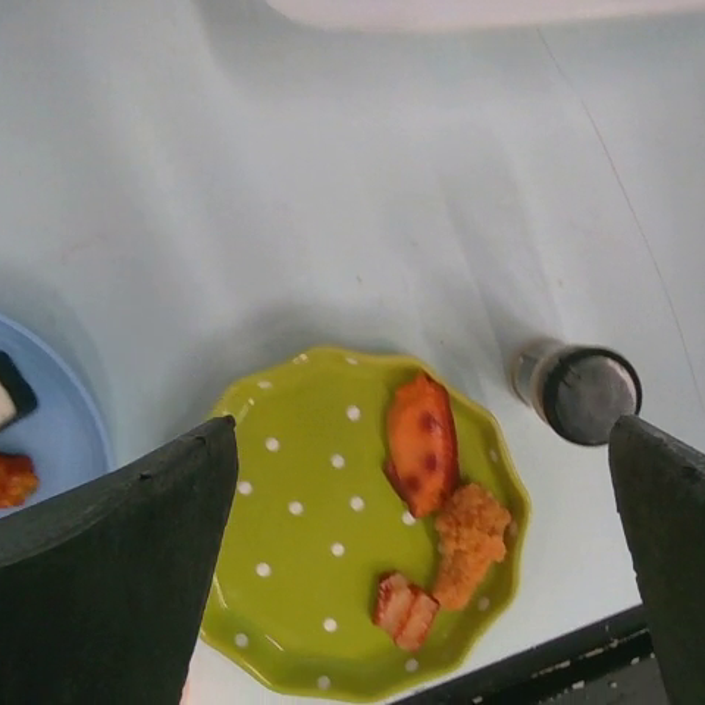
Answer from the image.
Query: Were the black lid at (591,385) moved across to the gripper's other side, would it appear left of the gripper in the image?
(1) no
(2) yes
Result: 2
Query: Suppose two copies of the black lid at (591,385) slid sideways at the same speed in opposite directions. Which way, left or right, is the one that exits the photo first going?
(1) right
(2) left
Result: 1
